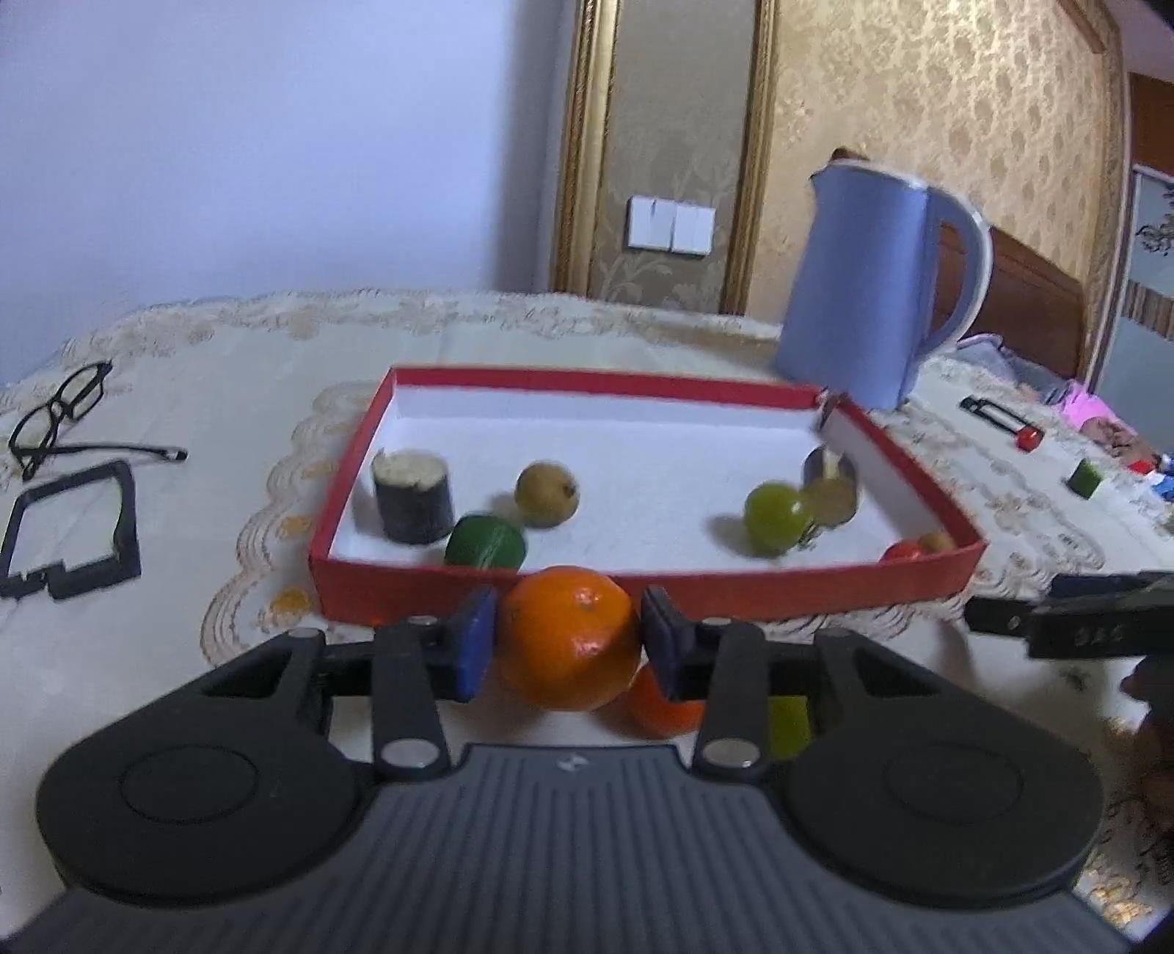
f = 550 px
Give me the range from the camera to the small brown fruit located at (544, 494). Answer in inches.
Approximately 9.5 inches.
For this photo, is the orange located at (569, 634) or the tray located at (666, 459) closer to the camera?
The orange.
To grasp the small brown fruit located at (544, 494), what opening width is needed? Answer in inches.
Approximately 1.1 inches.
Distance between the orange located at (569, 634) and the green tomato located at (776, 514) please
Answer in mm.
Approximately 148 millimetres.
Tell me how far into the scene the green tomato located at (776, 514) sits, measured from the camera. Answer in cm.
Approximately 24.0 centimetres.
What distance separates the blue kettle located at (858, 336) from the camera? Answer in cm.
Approximately 44.0 centimetres.
